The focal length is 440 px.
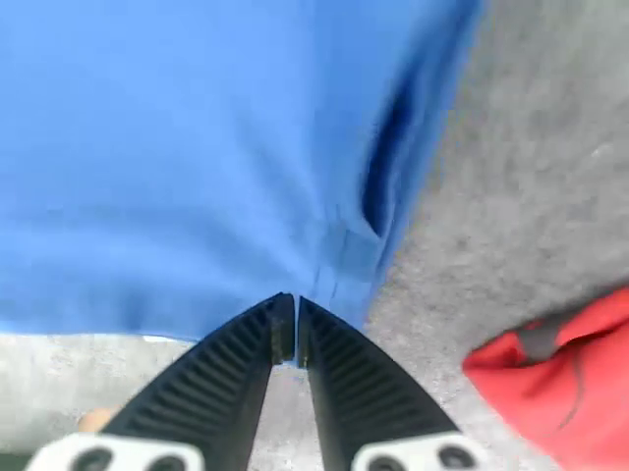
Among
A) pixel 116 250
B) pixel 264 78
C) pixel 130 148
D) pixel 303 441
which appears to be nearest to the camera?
pixel 264 78

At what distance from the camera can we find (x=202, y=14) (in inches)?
4.37

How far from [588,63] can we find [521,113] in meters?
0.018

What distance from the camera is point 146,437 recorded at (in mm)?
78

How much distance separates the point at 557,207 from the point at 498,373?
69 mm

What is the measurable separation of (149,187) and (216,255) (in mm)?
32

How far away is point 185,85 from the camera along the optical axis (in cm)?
12.2

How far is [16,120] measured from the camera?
0.459 ft

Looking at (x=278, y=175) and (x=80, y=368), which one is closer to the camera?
(x=278, y=175)

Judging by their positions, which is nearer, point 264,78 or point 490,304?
point 264,78

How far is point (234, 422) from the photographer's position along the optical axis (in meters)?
0.085

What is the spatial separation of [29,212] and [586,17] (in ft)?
0.590

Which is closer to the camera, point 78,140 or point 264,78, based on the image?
point 264,78

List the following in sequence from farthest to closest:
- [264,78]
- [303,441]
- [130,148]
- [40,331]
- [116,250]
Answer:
[303,441] → [40,331] → [116,250] → [130,148] → [264,78]

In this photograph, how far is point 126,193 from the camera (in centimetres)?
14.8

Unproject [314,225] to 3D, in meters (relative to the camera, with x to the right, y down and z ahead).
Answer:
(-0.003, -0.004, 0.143)

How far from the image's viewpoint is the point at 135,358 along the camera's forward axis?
0.710 feet

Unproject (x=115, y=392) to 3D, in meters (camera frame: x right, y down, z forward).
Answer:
(-0.111, 0.084, 0.238)

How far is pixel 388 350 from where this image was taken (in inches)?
7.44

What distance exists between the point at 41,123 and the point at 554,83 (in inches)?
5.82

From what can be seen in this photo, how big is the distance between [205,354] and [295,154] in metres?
0.061

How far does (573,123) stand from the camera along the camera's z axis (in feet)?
0.390

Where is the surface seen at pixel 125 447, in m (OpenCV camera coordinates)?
(-0.033, 0.035, 0.073)
